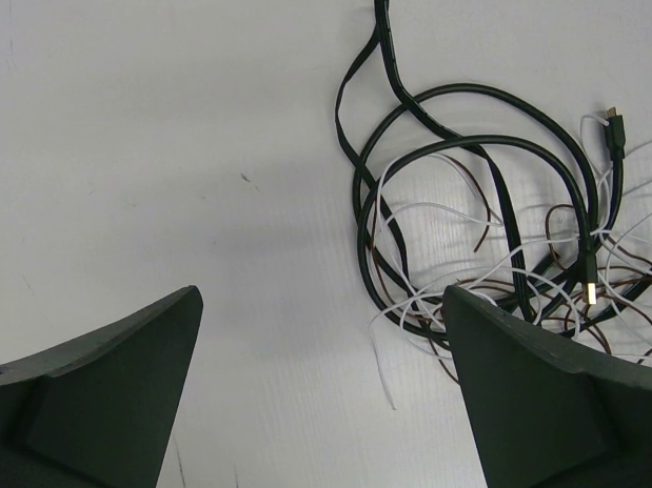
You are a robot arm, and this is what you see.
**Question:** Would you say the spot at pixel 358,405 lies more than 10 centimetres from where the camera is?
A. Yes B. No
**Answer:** A.

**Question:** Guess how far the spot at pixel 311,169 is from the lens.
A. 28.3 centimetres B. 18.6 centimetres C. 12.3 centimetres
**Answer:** A.

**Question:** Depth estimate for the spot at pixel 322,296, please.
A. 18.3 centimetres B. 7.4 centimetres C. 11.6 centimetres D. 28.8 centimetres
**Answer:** D.

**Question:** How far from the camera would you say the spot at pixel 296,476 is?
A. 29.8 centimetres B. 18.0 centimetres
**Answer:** A.

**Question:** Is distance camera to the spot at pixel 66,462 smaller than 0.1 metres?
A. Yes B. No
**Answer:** A.

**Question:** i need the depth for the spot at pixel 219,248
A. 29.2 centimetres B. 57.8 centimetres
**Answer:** A.

